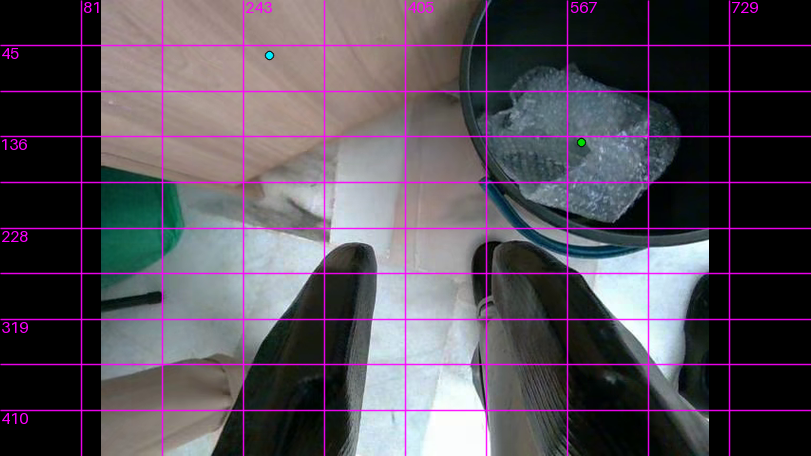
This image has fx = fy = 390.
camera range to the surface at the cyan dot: 34.7 cm
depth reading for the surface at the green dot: 48.8 cm
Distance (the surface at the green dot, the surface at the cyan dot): 37.7 cm
